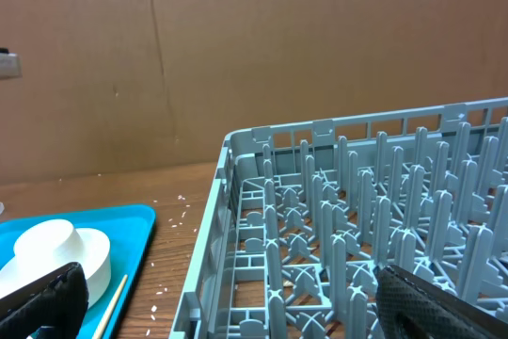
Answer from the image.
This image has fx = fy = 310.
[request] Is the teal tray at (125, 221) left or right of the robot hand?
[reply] Left, as far as I can tell.
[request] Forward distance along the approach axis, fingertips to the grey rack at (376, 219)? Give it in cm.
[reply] 17.5 cm more.
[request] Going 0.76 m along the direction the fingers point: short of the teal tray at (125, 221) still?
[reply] No
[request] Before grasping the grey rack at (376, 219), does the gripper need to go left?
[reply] No
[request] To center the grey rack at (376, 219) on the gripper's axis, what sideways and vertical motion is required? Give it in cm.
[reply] To line the gripper up with the grey rack at (376, 219) in its own frame, it should move 14.0 cm right and 9.6 cm down.
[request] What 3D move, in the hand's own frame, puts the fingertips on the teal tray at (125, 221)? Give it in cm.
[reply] Move 16.6 cm left, 20.3 cm down and 32.5 cm forward.
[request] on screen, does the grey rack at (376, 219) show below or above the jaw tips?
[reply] The grey rack at (376, 219) appears above the jaw tips in the shot.
